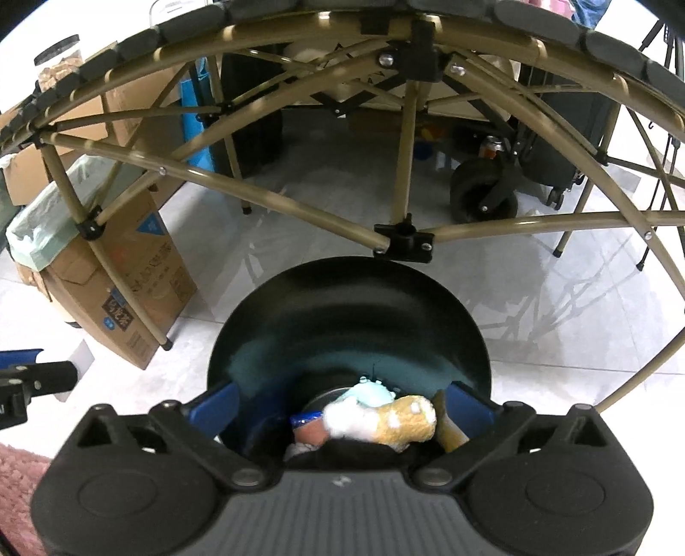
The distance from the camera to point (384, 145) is one hundred three centimetres.
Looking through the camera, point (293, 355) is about thirty-seven centimetres away.
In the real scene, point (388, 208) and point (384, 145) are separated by forty centimetres, point to point.
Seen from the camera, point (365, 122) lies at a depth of one hundred twelve centimetres.
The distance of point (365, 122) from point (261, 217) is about sixty-seven centimetres.
